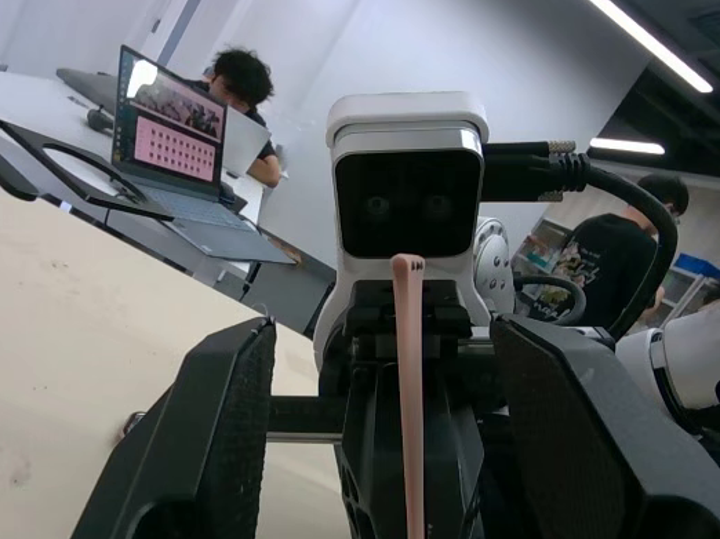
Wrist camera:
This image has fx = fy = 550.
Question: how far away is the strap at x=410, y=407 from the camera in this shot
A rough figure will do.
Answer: 0.10 m.

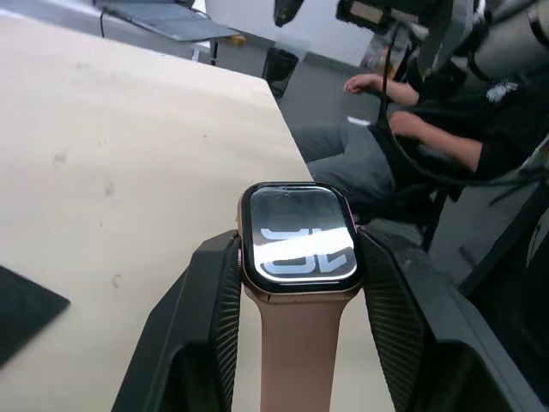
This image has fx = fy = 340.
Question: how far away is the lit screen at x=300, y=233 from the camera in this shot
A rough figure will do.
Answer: 0.10 m.

